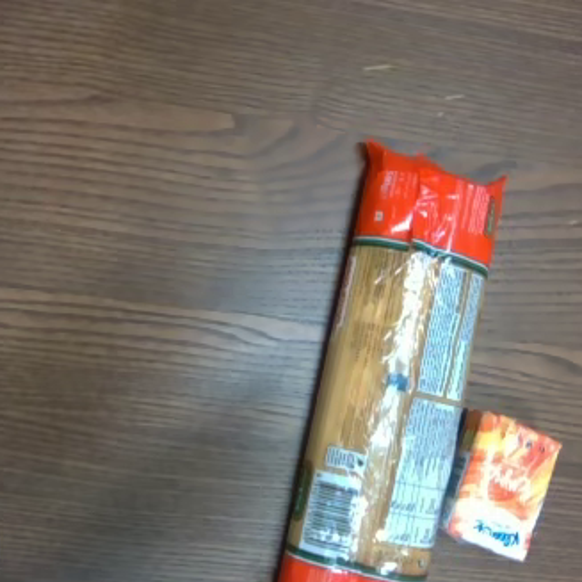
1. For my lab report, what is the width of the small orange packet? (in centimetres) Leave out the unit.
5.6
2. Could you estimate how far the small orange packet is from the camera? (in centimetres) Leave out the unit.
33.3
